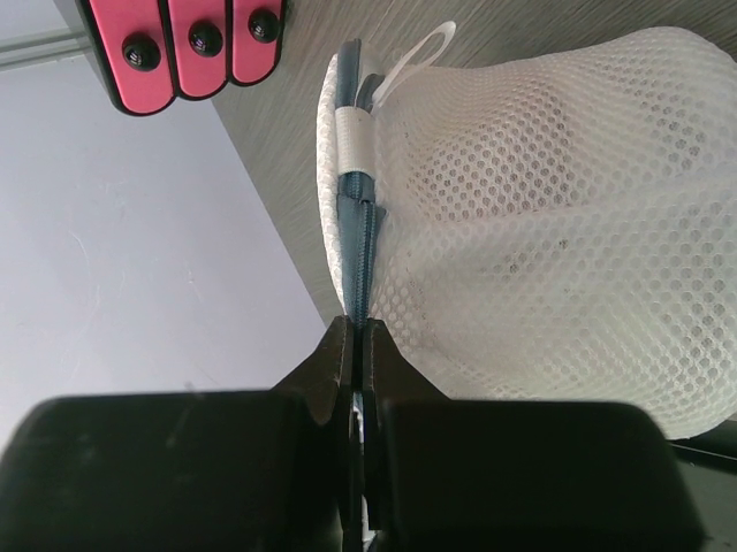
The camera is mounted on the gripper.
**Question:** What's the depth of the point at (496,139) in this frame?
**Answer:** 0.17 meters.

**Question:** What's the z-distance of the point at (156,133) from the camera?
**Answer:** 0.77 meters.

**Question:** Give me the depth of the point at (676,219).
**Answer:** 0.15 meters.

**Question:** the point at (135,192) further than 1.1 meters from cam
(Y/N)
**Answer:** N.

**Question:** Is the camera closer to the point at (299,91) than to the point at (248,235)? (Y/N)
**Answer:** Y.

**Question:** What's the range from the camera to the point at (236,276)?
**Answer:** 0.80 meters.

